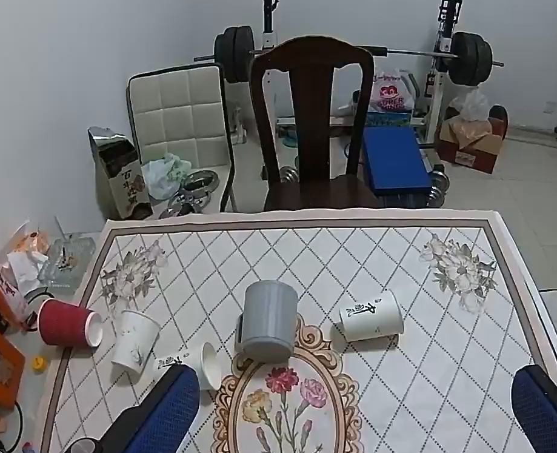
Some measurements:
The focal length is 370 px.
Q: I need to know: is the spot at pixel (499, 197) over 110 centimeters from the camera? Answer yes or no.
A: yes
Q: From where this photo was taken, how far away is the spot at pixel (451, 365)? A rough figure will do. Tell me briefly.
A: About 51 centimeters from the camera.
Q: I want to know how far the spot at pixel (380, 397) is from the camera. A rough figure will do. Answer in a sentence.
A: The depth is 49 centimeters.
